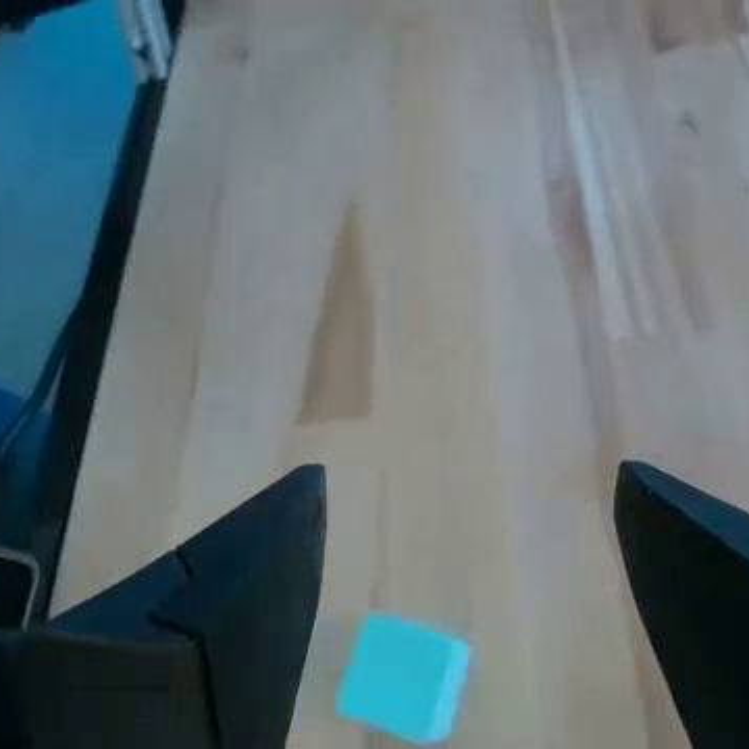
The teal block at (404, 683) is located 11 centimeters from the end effector's fingertips.
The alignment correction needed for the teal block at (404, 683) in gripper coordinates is 1 centimeter to the left and 9 centimeters down.
